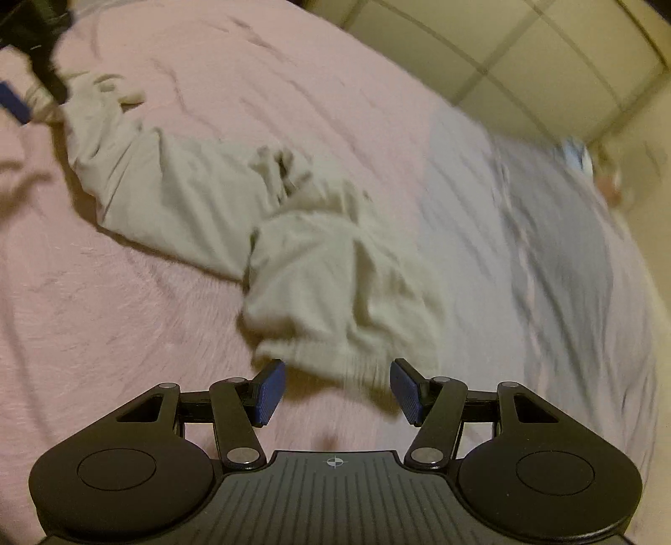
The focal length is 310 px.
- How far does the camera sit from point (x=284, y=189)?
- 9.8 inches
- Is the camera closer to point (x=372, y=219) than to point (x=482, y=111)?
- yes
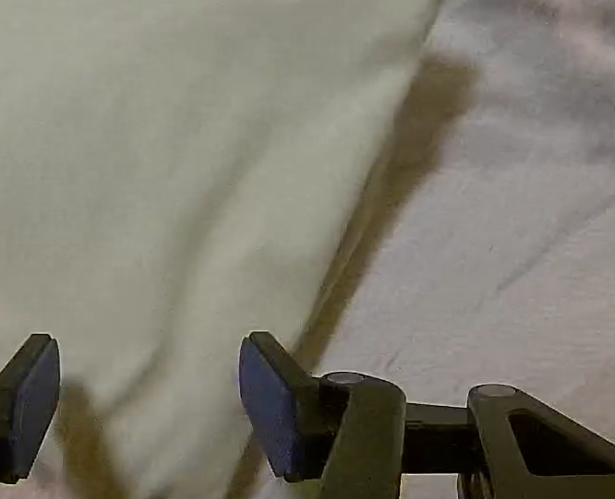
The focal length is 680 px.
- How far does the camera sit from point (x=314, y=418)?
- 3.8 inches
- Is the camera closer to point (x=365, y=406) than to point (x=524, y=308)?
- yes
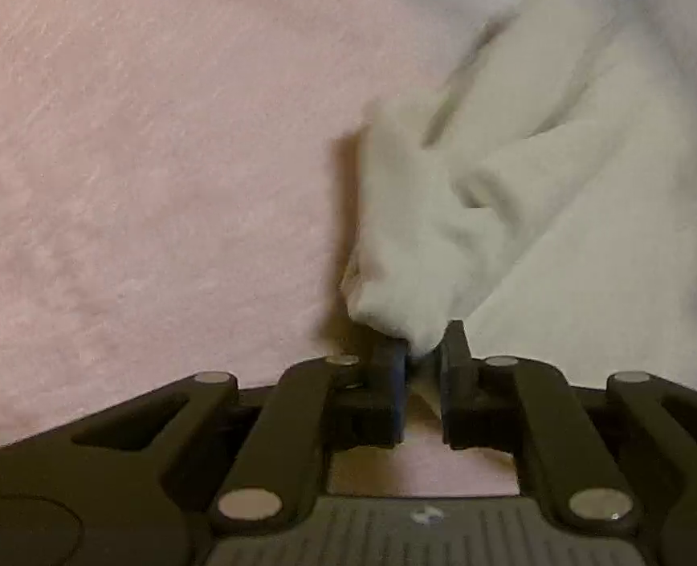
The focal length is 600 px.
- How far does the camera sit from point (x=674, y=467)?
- 2.5 inches
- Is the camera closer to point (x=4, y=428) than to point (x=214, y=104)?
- yes
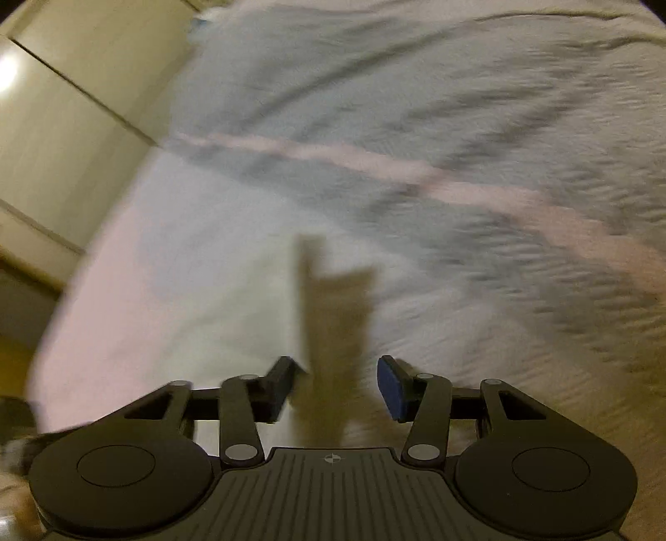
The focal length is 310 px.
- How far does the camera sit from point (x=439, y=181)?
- 7.4 inches
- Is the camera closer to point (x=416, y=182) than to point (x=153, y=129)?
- yes
